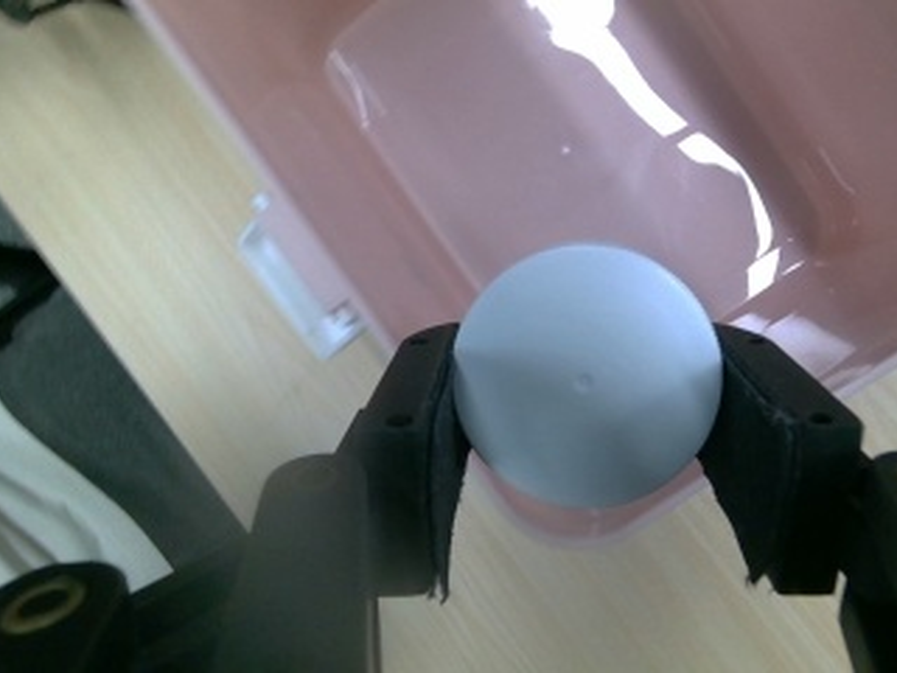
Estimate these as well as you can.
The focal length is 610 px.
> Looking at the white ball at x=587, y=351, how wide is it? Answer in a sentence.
I'd put it at 40 mm.
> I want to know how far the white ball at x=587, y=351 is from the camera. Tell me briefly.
90 mm, roughly.
